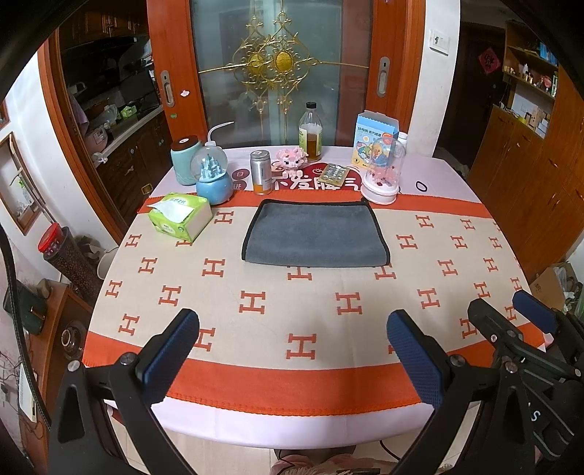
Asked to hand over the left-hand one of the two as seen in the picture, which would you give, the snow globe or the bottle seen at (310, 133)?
the snow globe
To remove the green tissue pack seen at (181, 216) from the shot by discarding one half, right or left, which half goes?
left
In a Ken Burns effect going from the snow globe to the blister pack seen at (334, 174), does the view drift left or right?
right
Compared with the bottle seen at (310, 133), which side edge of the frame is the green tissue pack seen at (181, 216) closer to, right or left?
left
